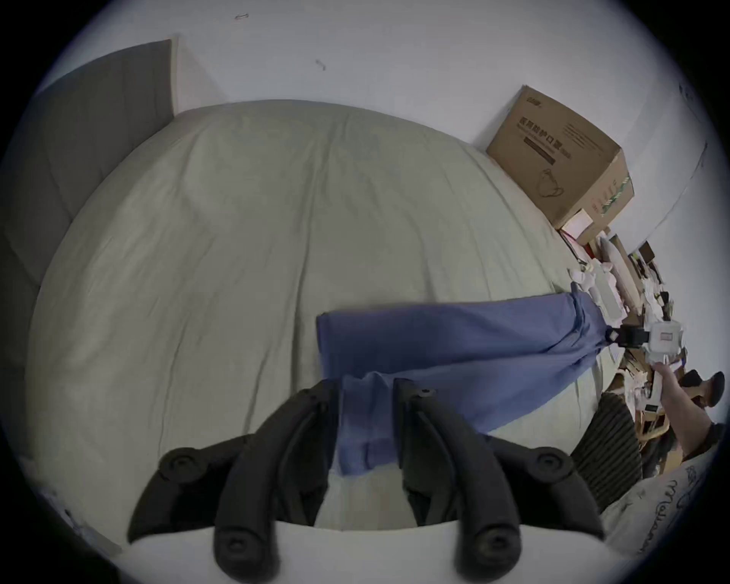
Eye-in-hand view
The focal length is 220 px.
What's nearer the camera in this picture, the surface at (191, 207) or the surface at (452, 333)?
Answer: The surface at (452, 333)
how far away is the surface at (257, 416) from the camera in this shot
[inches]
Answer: 5.4 inches
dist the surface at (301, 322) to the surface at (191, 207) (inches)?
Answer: 9.2 inches
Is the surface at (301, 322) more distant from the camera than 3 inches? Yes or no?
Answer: Yes
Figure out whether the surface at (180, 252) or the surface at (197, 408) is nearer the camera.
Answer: The surface at (197, 408)
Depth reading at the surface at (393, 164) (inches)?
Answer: 15.9 inches
